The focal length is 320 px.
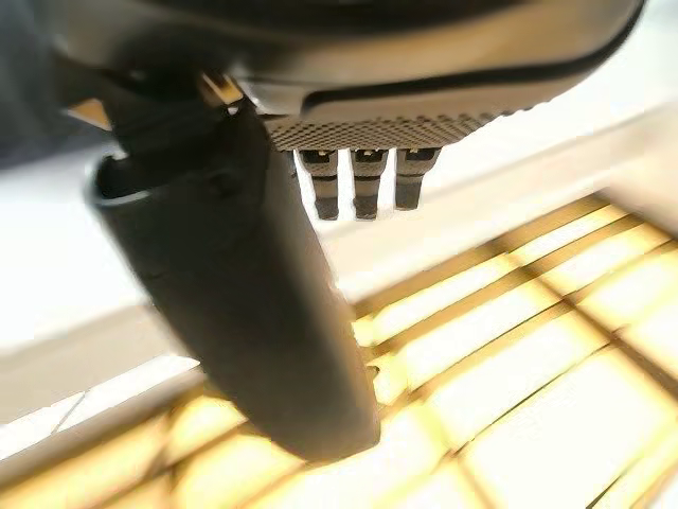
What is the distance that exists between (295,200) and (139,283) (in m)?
0.03

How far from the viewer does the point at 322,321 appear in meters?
0.08

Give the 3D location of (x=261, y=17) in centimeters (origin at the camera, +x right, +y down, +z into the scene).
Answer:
(-1.1, -3.4, 4.4)

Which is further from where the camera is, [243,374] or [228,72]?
[243,374]

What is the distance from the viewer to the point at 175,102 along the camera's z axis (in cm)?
5.1

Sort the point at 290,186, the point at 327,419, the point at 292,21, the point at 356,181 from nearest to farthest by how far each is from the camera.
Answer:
the point at 292,21 < the point at 290,186 < the point at 327,419 < the point at 356,181

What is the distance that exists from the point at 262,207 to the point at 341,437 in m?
0.09

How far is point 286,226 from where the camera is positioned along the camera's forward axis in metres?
0.06

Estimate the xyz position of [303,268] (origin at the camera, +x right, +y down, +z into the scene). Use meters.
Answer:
(-0.007, 0.001, 0.068)

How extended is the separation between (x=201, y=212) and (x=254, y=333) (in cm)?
2.8

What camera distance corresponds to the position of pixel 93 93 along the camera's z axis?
5.1 centimetres

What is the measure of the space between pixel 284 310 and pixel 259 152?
0.03m

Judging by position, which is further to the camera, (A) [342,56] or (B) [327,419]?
(B) [327,419]

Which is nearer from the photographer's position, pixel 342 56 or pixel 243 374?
pixel 342 56

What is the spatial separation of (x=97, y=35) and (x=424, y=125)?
59 millimetres

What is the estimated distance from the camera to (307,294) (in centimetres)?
7.1

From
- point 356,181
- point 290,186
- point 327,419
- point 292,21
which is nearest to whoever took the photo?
point 292,21

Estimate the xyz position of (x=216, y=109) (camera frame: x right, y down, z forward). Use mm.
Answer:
(-20, -26, 53)

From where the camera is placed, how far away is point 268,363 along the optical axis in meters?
0.07

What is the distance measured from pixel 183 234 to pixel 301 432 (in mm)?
68

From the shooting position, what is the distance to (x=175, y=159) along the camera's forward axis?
5.3cm

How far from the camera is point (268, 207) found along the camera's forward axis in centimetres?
5.8

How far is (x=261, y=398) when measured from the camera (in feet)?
0.27
